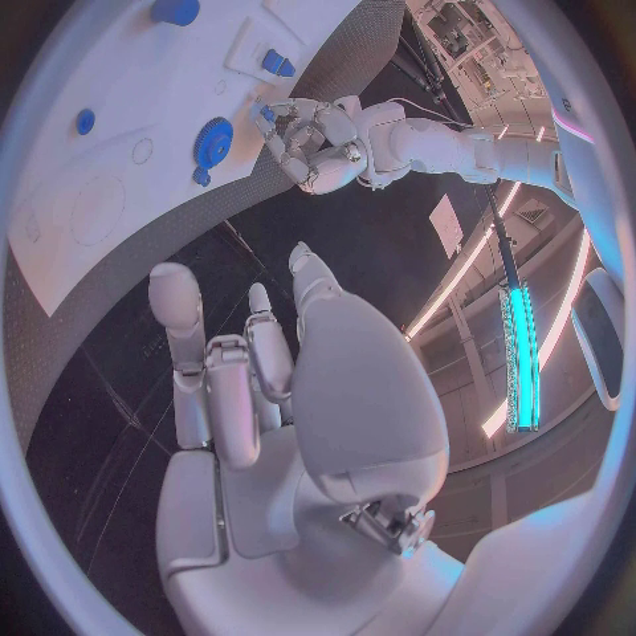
Prompt: Tell me the distance between the spot at pixel 224,186 and the spot at pixel 431,345.
Options: 2917 millimeters | 30304 millimeters | 6365 millimeters | 13888 millimeters
Response: 2917 millimeters

Prompt: Compute the depth of the spot at pixel 224,186 in camera coordinates.
Options: 474 millimeters | 97 millimeters | 279 millimeters | 164 millimeters
Response: 279 millimeters

Prompt: Which is nearest the camera out of the spot at pixel 400,248 and the spot at pixel 441,346?
Options: the spot at pixel 400,248 | the spot at pixel 441,346
Response: the spot at pixel 400,248

Prompt: Any idea how far the spot at pixel 188,187 is from the spot at pixel 388,302?
Options: 555 millimeters | 1089 millimeters | 396 millimeters | 777 millimeters
Response: 1089 millimeters

Prompt: does the camera sit more than 440 millimeters from the spot at pixel 188,187
Options: No | Yes
Response: No

Prompt: What distance is the spot at pixel 388,302 from the camera at?
Options: 1057 millimeters | 1934 millimeters
Response: 1057 millimeters

Prompt: How far is the spot at pixel 431,345 from me, looking through this camera?
Options: 1378 millimeters | 2348 millimeters | 808 millimeters
Response: 2348 millimeters

Prompt: From this vantage point, how far off is the spot at pixel 339,233?
Options: 591 millimeters | 918 millimeters | 381 millimeters
Response: 918 millimeters

